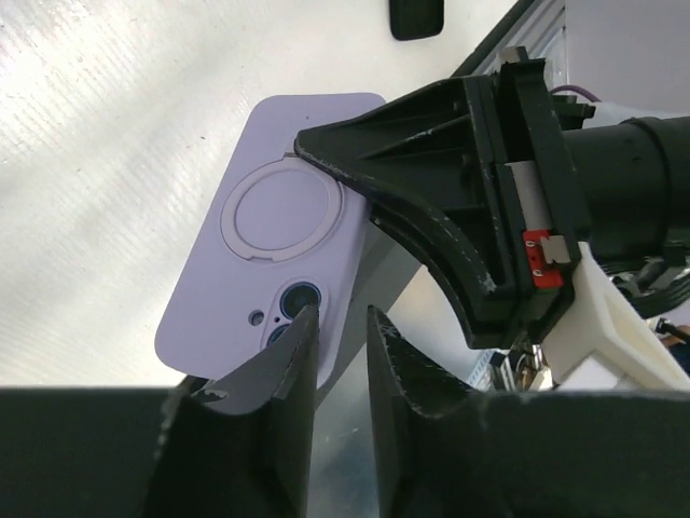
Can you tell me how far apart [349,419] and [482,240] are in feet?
1.400

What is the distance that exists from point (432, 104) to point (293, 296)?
0.100 m

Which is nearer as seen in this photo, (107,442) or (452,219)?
(107,442)

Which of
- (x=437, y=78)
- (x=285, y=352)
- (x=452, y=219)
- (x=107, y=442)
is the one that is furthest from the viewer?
(x=437, y=78)

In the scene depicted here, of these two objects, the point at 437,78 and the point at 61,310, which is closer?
the point at 61,310

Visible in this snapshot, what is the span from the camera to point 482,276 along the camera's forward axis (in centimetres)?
13.4

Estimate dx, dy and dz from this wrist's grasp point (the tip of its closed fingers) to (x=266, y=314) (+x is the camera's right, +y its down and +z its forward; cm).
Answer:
(-2.8, 0.1, 0.4)

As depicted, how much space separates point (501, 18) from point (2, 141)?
560 mm

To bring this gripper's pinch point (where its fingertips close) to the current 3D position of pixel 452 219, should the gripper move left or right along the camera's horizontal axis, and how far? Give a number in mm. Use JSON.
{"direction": "right", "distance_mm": 38}

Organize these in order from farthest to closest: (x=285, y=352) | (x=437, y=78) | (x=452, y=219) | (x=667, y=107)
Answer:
(x=667, y=107), (x=437, y=78), (x=452, y=219), (x=285, y=352)

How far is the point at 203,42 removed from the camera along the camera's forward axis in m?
0.278

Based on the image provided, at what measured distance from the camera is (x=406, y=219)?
16.6 cm

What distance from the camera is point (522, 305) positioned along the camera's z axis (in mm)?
132

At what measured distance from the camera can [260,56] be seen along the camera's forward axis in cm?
31.1

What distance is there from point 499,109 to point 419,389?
0.126 m

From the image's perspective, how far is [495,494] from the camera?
0.128ft

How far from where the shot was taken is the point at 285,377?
3.52 inches

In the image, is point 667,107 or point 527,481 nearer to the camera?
point 527,481

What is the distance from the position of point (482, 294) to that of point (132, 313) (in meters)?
0.250

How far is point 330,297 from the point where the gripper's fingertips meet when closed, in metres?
0.008

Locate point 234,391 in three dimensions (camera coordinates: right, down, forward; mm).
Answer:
(-21, 23, 76)

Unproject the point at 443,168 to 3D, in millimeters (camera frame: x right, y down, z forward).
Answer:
(37, -37, 162)

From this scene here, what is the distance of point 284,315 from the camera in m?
0.151

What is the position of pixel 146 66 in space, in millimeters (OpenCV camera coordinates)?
(-124, -122, 257)

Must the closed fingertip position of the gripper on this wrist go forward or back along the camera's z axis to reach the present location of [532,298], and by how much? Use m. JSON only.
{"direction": "back", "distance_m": 0.022}

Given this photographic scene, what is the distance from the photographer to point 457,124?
0.163 metres
